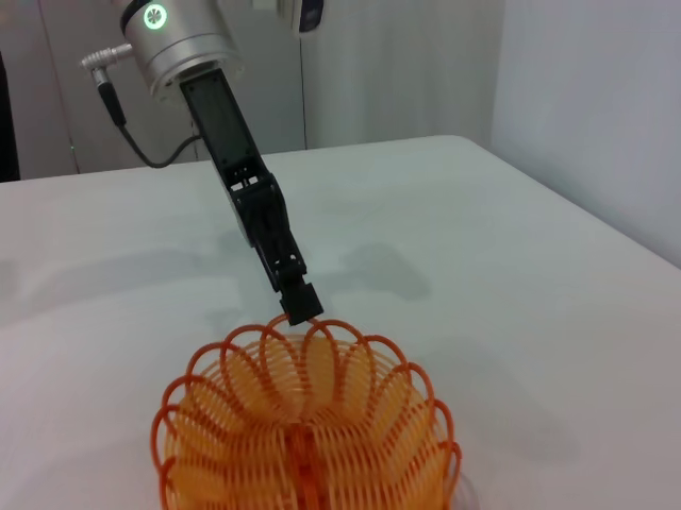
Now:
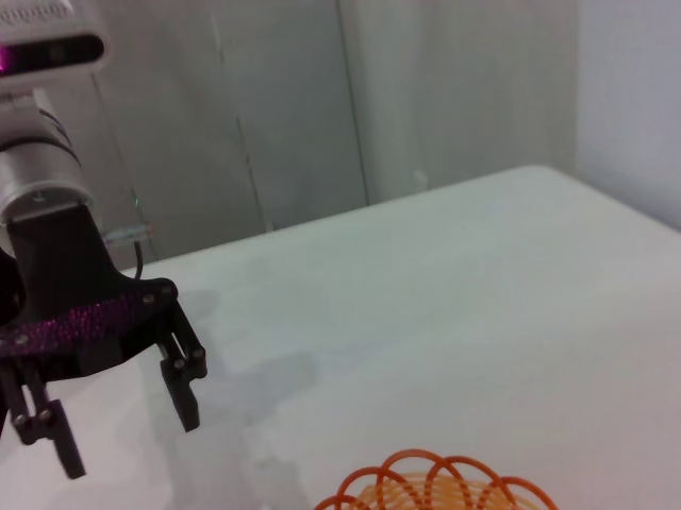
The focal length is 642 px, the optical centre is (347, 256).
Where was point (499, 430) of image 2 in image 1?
[378, 328]
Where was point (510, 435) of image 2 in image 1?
[387, 332]
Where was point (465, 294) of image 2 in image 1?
[370, 228]
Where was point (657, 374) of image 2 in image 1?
[519, 298]
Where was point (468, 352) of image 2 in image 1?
[364, 271]
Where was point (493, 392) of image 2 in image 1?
[379, 301]
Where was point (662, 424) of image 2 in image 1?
[514, 333]
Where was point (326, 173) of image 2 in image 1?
[267, 144]
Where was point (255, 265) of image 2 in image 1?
[181, 189]
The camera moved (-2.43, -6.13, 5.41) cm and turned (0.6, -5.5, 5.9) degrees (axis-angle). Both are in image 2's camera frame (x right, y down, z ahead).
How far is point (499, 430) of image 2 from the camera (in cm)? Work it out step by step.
In image 1: (378, 328)
Lens distortion: small
Corrected for the turn = (378, 328) rotated by (-0.6, 5.5, -5.9) degrees = (448, 329)
Parallax in y = 329 − 430 = -101 px
Pixels from centre = 329 − 256 = 73 px
Depth = (focal length × move down − pixels from centre × move ahead) / parallax = (642 × (-6.13) − 73 × 5.41) / (-101) = (-3935.46 − 394.93) / (-101) = -4330.39 / (-101) = 42.9 cm
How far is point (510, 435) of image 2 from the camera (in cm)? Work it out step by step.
In image 1: (387, 332)
Lens distortion: small
Corrected for the turn = (387, 332) rotated by (-0.6, 5.5, -5.9) degrees = (458, 332)
Parallax in y = 332 − 435 = -103 px
Pixels from centre = 332 − 256 = 76 px
Depth = (focal length × move down − pixels from centre × move ahead) / parallax = (642 × (-6.13) − 76 × 5.41) / (-103) = (-3935.46 − 411.16) / (-103) = -4346.62 / (-103) = 42.2 cm
